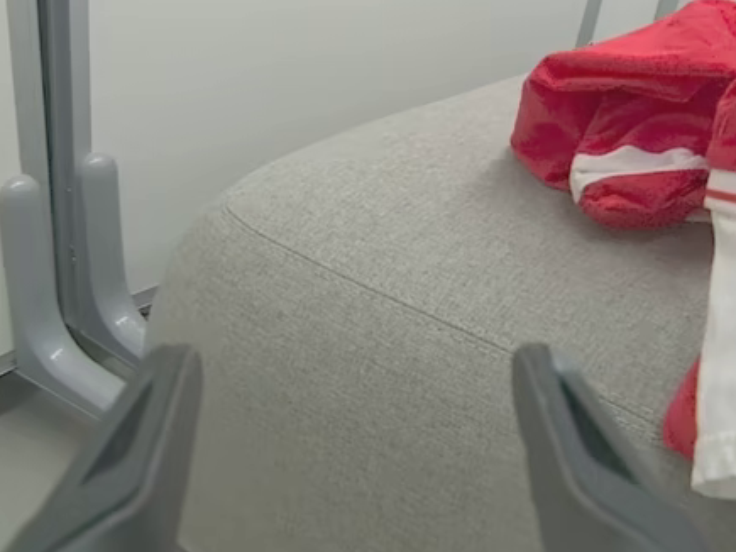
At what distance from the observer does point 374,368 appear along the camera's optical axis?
390 mm

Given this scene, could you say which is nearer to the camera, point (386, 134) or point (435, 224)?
point (435, 224)

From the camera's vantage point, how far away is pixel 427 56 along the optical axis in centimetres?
111.6

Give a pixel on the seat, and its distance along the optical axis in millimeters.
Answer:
[398, 402], 382 millimeters

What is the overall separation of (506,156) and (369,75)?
0.564m

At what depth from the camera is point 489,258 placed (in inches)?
15.86

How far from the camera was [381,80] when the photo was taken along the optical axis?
1054 millimetres

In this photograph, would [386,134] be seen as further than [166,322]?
Yes

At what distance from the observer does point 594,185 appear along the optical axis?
0.401 m

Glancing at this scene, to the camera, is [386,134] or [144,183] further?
[144,183]

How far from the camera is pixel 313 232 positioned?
1.439 ft

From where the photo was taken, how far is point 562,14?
1.389 m

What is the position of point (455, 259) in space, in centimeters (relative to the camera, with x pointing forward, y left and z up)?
(40.6, -4.4, 0.8)

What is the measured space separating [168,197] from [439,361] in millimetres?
524

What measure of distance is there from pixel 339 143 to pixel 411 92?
23.87 inches

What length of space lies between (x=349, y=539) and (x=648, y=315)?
184 millimetres

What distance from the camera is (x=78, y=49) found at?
2.237 ft

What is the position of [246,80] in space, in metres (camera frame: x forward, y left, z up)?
(0.856, 0.122, 0.199)
